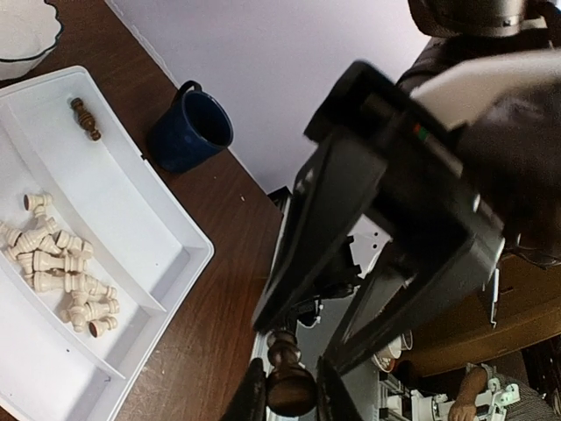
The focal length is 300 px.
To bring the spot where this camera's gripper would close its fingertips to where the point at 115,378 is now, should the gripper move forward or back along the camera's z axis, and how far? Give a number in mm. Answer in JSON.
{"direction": "forward", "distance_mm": 109}

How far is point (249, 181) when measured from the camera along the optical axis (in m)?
0.542

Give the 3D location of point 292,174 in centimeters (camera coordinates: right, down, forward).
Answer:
(0.9, -9.5, 61.6)

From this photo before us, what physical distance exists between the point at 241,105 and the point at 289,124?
0.099m

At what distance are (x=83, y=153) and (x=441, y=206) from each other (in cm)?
33.2

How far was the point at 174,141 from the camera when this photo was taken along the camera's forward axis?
335mm

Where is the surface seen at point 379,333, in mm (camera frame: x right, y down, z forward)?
(34, 42, 99)

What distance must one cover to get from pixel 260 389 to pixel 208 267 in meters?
0.319

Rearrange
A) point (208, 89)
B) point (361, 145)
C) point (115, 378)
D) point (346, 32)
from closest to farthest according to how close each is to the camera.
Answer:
point (361, 145) → point (115, 378) → point (346, 32) → point (208, 89)

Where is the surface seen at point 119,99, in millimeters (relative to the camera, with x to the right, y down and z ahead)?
(-228, -162, 332)

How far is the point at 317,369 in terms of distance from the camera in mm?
85

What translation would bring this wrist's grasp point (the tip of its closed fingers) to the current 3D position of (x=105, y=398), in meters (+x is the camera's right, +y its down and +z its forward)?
(-0.156, 0.099, 0.092)

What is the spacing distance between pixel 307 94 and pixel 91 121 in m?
0.361

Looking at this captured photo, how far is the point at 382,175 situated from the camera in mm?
88

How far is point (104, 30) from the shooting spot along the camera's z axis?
1.088ft

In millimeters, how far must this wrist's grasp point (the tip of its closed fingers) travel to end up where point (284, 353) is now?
14

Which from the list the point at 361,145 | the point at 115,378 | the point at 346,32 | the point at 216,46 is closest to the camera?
the point at 361,145

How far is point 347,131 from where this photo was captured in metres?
0.091

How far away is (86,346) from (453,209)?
0.256 metres

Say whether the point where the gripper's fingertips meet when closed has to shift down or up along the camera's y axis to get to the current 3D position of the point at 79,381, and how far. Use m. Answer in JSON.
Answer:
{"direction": "down", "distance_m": 0.086}

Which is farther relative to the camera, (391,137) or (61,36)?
(61,36)

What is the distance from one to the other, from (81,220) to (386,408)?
0.820m

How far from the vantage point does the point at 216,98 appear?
516mm

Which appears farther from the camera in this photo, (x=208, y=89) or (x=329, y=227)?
(x=208, y=89)

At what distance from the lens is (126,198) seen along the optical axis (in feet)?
0.982

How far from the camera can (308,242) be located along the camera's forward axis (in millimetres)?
93

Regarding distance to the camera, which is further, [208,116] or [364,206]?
[208,116]
